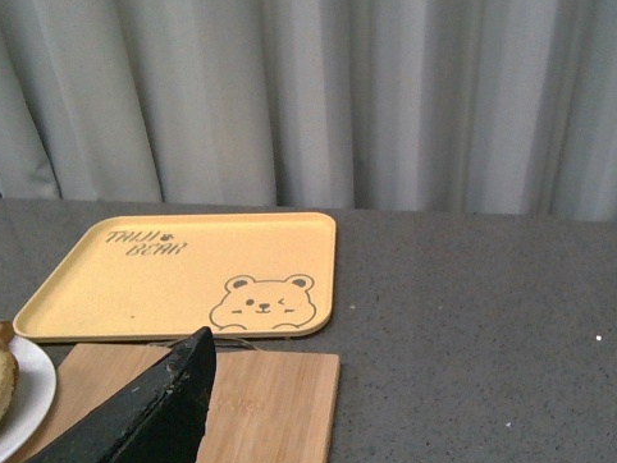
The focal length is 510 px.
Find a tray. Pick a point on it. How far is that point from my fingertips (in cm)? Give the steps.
Where the fingertips would meet: at (412, 342), depth: about 10.0 cm
Tray: at (154, 278), depth: about 57.5 cm
Forward = object depth - fingertip depth = 57.5 - 10.0 = 47.5 cm
Right of the fingertips: about -25.4 cm
Down from the fingertips: about 3.5 cm
Distance = sqrt(forward^2 + right^2 + down^2) = sqrt(47.5^2 + (-25.4)^2 + 3.5^2) = 54.0 cm
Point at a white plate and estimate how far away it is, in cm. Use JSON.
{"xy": [33, 393], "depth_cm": 41.7}
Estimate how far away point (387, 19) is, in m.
0.617
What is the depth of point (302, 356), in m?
0.446
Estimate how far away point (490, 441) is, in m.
0.391
